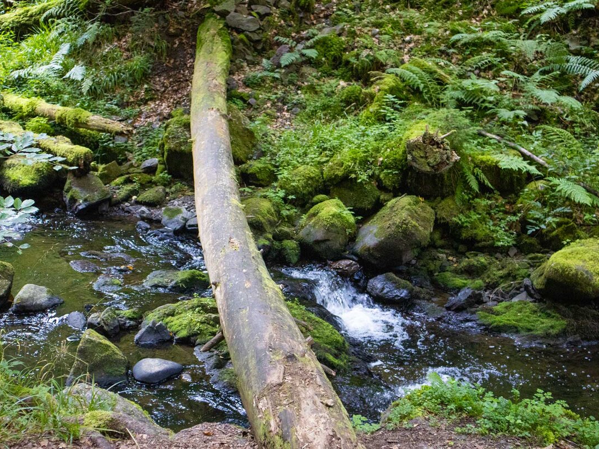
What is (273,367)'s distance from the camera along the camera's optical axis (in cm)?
285

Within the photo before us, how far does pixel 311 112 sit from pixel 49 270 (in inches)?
210

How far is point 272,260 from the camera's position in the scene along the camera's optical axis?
653 cm

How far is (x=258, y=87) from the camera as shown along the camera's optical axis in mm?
9536

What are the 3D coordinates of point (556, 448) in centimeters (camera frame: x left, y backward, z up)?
(-147, -277, -128)

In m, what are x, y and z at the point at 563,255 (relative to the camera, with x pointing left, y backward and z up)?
(-3.06, -5.61, -0.36)

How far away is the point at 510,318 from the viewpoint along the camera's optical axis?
18.2 ft

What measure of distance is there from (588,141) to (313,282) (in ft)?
16.7

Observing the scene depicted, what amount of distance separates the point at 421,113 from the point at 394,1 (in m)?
4.63

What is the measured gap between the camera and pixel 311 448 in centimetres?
231

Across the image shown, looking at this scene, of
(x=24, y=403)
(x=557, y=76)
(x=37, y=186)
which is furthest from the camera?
(x=557, y=76)

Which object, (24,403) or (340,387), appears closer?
(24,403)

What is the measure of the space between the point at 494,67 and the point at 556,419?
789 cm

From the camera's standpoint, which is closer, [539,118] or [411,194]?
[411,194]

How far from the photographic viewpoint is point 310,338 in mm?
3275

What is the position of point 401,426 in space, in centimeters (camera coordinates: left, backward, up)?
(-65, -306, -129)

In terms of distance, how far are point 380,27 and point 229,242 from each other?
310 inches

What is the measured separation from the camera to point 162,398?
3.84 metres

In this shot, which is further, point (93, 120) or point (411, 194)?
point (93, 120)

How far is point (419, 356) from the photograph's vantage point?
5003 millimetres

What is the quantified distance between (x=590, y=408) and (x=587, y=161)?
143 inches

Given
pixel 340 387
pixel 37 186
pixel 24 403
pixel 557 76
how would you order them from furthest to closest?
pixel 557 76
pixel 37 186
pixel 340 387
pixel 24 403

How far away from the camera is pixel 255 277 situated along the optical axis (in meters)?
3.81
